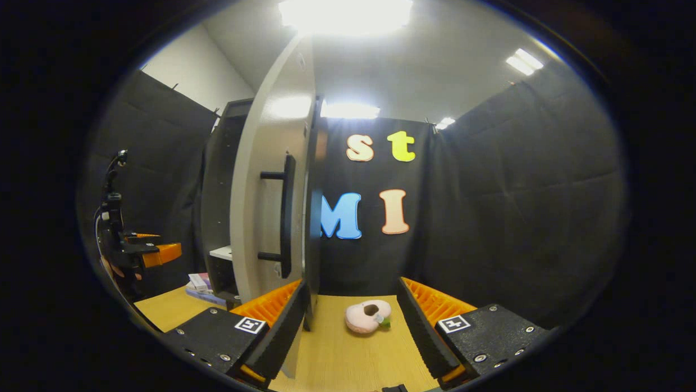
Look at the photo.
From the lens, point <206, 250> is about 17 inches away.
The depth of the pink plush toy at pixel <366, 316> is 19 inches.
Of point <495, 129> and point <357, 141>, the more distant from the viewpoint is point <357, 141>.
